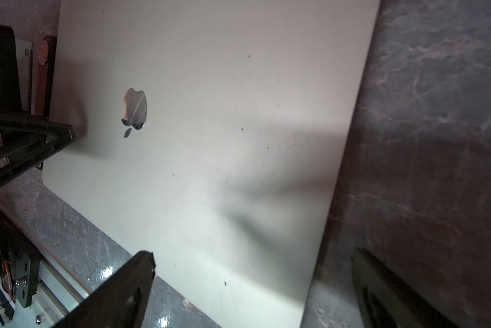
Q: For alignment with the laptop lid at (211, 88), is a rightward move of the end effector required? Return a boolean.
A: False
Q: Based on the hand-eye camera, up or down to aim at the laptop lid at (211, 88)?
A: Up.
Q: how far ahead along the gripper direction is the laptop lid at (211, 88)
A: 70 mm.
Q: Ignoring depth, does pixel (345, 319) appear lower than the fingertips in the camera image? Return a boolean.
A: True.
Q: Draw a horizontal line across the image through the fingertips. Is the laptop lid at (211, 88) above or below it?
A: Above.
